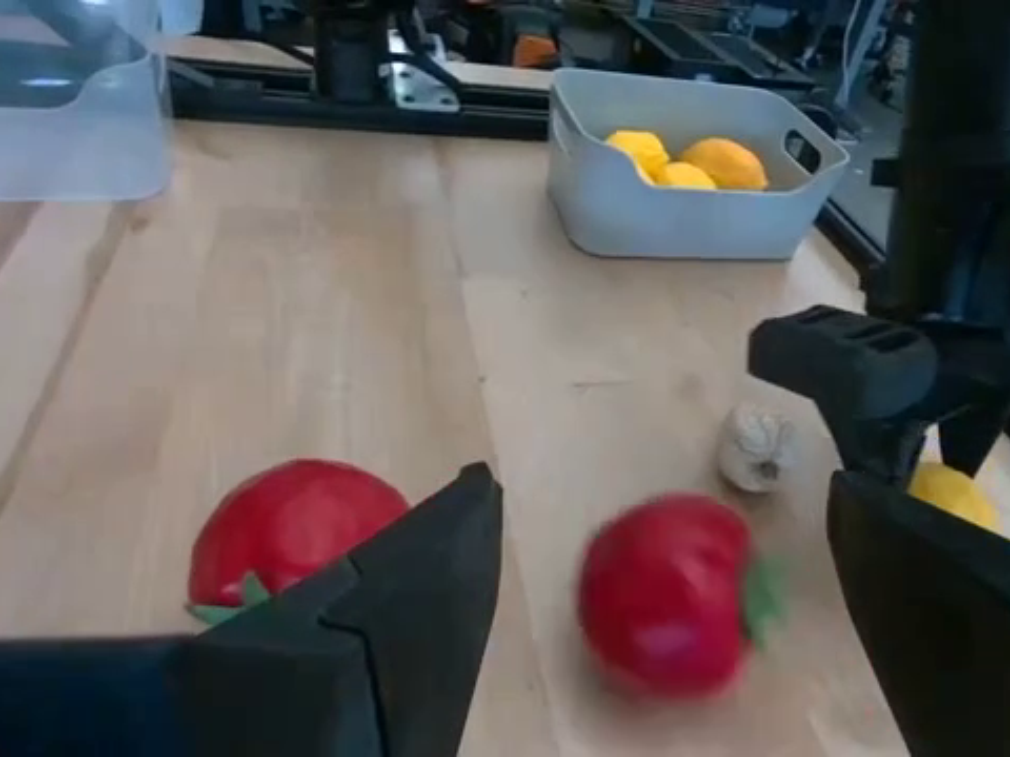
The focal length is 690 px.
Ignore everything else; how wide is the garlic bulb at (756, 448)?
Approx. 3.3 centimeters.
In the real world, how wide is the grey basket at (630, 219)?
Approx. 19.9 centimeters.
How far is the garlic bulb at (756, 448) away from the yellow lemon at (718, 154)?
Approx. 29.3 centimeters.
